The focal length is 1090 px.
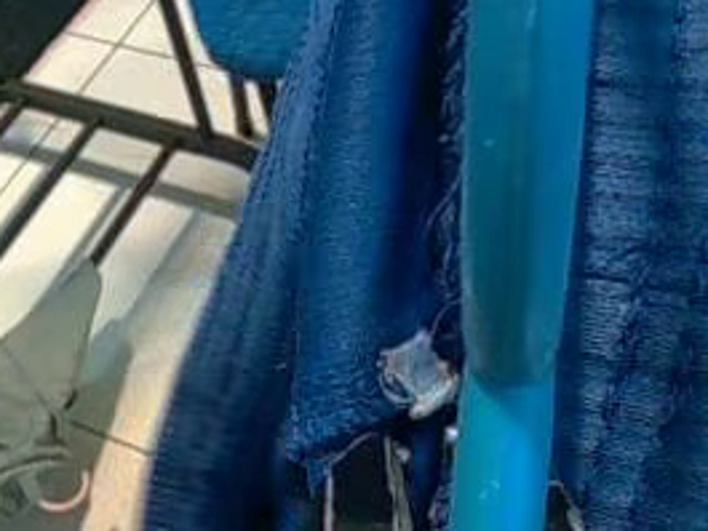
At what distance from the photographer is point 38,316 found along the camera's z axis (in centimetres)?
105.0

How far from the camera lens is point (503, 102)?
67mm

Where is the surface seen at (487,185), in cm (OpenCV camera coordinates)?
(0.8, -0.5, 6.8)

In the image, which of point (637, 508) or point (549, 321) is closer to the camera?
point (549, 321)

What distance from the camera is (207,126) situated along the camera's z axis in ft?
4.021

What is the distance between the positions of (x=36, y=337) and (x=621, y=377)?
0.967 metres

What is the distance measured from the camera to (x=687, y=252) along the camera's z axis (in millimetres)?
114

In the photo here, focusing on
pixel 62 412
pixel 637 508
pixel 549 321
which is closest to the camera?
pixel 549 321

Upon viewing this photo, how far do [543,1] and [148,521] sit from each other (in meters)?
0.090

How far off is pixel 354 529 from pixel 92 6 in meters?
1.527

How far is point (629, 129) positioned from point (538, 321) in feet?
0.170

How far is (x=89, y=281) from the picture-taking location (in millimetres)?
1070

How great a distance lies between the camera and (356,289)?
0.368 ft

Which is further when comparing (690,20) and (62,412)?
(62,412)

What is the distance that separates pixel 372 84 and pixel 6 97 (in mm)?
1254

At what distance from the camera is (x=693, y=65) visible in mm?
117

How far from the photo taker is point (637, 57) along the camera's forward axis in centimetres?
11.7

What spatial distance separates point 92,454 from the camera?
3.575ft

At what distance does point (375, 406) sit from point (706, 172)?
4.3cm

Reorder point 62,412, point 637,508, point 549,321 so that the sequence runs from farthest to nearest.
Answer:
point 62,412 > point 637,508 > point 549,321

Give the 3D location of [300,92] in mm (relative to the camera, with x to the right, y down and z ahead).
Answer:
(-6, -20, 127)

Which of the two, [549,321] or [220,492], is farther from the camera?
[220,492]

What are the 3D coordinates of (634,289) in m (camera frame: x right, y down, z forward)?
(0.029, 0.003, 0.114)
